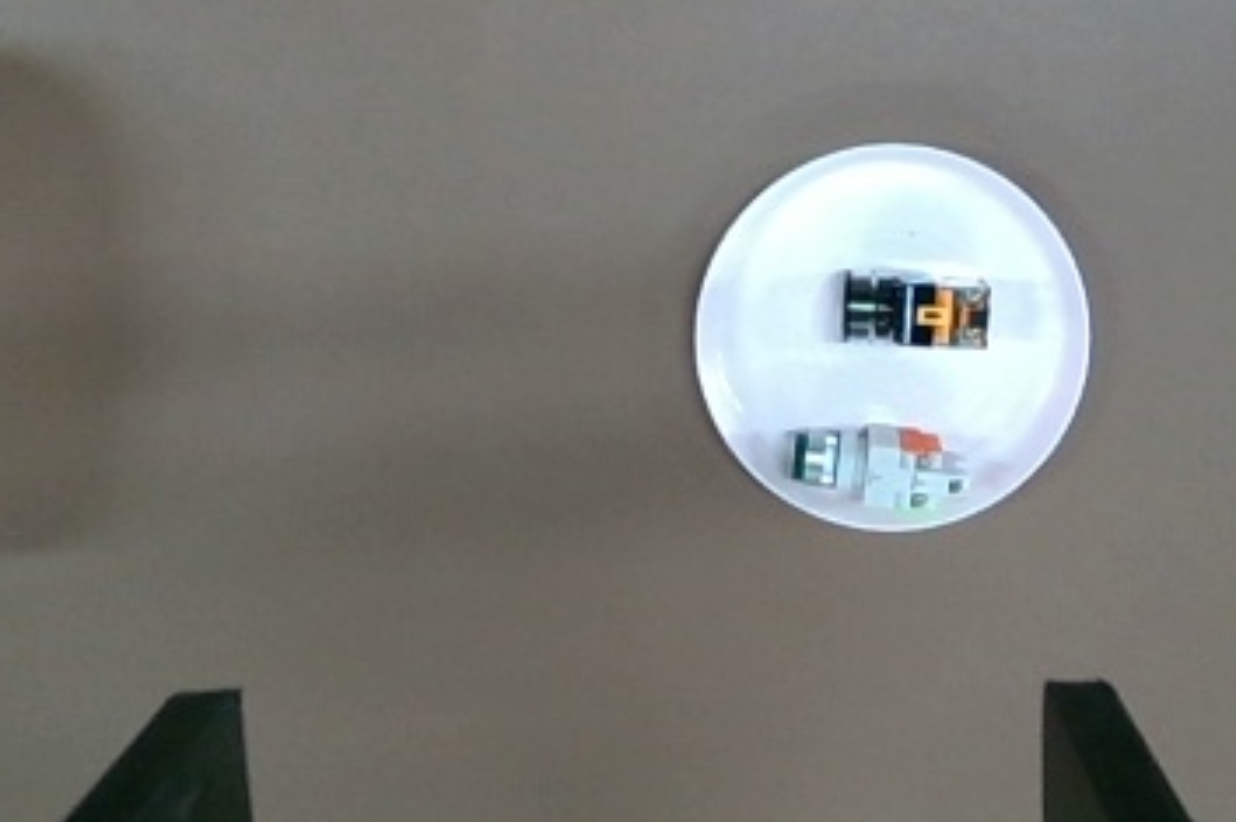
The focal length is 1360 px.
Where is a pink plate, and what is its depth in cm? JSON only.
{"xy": [898, 260], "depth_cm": 64.8}
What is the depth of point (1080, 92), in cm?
64.0
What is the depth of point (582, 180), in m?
0.656
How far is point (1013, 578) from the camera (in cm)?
66.4
